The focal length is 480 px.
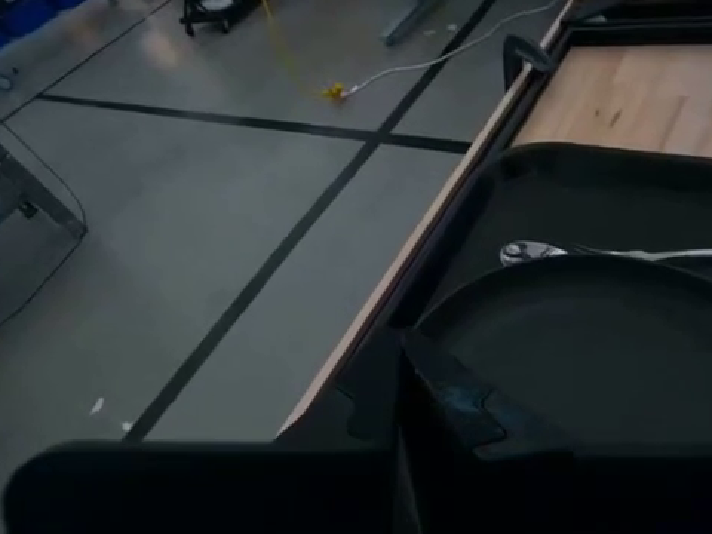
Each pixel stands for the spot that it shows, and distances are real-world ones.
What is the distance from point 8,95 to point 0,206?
250.5 cm

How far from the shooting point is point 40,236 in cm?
250.9

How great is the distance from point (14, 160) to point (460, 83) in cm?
207.2

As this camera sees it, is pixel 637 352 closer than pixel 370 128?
Yes

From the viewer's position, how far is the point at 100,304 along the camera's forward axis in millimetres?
1979

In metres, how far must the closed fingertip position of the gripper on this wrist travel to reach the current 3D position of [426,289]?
0.295

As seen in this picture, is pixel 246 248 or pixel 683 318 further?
pixel 246 248

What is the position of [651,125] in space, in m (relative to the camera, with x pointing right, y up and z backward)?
(0.278, 0.133, -0.446)

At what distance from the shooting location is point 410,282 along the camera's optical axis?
0.397 metres

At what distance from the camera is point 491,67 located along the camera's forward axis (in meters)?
2.186

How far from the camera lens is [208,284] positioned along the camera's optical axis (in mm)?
1844

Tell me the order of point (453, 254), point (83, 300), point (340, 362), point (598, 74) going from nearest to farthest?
point (340, 362), point (453, 254), point (598, 74), point (83, 300)

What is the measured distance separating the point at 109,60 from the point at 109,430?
11.906 ft

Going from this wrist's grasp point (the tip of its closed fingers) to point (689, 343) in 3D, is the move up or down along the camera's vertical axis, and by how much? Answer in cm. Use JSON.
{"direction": "down", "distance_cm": 2.8}

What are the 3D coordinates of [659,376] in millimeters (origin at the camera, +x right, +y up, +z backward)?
(189, -68, -293)

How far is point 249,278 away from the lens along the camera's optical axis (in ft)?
5.881

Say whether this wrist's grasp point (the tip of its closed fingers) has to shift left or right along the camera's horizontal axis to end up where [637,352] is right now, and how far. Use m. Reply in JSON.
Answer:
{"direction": "right", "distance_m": 0.170}

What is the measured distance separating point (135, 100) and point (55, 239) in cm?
134.7

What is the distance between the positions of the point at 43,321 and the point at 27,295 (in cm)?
25.4

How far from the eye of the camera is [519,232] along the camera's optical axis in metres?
0.415

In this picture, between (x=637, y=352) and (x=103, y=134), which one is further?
(x=103, y=134)

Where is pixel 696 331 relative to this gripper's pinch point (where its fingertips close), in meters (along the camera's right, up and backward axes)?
(0.205, -0.021, -0.190)

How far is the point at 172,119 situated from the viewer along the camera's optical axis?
293.1cm

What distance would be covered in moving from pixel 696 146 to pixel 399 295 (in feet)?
0.960

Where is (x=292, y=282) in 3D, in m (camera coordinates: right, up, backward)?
(-0.222, -0.055, -1.700)

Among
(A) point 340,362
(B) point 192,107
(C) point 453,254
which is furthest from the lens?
(B) point 192,107

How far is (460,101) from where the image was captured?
6.831 feet
